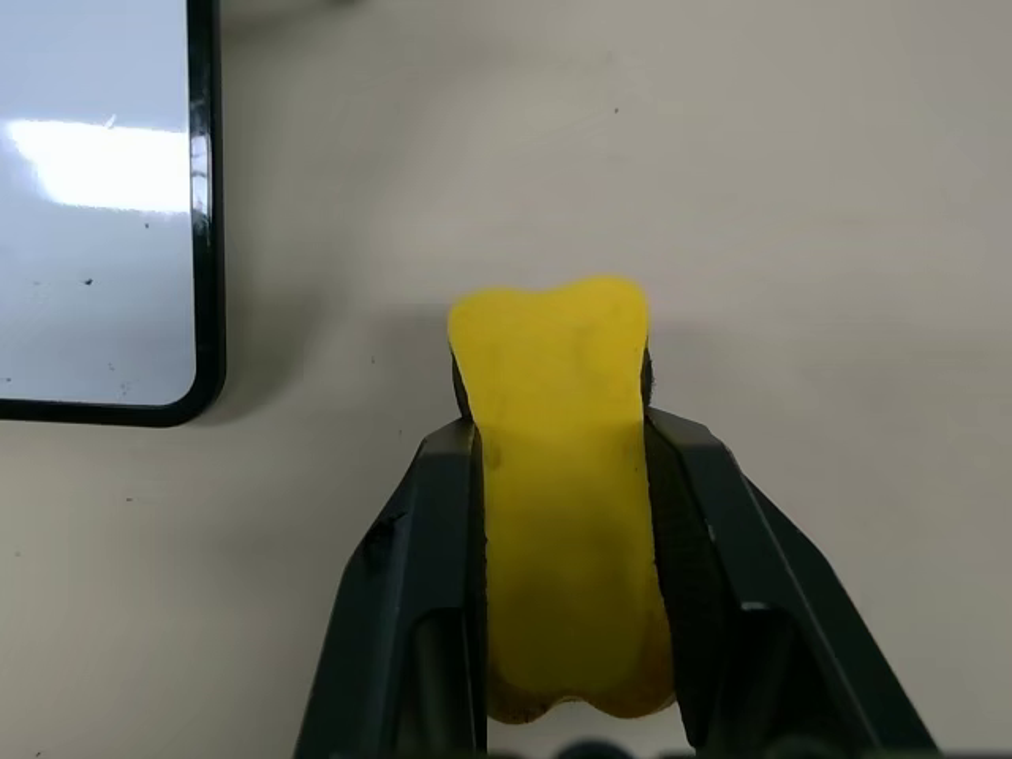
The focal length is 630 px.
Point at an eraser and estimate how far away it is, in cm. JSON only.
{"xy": [560, 521], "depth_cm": 8.7}
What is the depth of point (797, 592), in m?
0.063
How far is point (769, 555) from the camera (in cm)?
6.5
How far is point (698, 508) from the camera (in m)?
0.071
